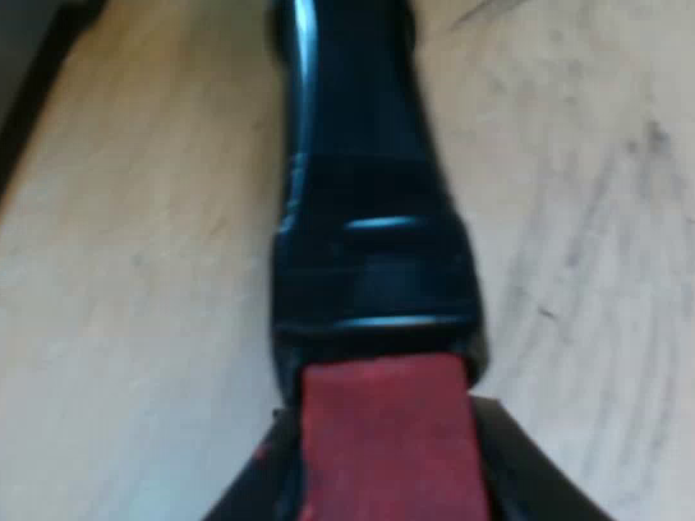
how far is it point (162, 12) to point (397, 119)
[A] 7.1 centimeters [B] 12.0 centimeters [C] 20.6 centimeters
[C]
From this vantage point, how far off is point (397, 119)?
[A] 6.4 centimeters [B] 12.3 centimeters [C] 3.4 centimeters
[B]
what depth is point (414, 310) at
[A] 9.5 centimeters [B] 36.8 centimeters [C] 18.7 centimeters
[A]
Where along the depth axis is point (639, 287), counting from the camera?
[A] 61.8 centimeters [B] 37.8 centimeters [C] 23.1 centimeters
[C]
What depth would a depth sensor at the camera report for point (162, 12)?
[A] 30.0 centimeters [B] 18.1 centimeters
[A]
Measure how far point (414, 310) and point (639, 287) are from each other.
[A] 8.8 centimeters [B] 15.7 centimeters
[B]
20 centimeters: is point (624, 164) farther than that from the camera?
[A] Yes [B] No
[A]
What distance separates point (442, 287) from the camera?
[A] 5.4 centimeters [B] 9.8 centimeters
[B]
